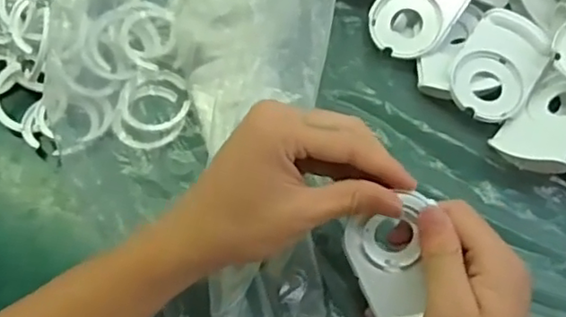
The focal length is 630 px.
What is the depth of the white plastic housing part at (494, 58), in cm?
44.3
